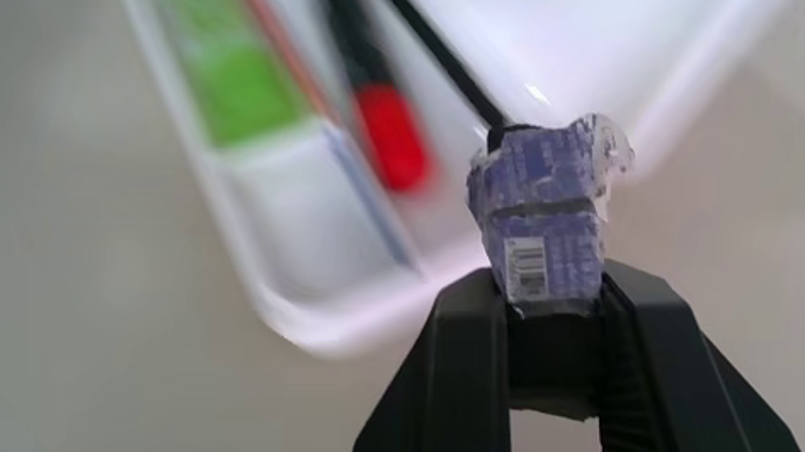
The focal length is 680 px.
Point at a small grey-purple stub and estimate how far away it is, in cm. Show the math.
Pixel: (545, 213)
Edge pixels: (516, 306), (560, 127)
Size in the image = sqrt((560 - 516)^2 + (306 - 127)^2) = 184 px
Physical size: about 2.4 cm
Distance = focal length * physical size / size in the image = 680 * 2.4 / 184 = 8.9 cm
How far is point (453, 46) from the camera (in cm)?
23.5
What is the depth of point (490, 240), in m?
0.09
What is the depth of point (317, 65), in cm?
23.4
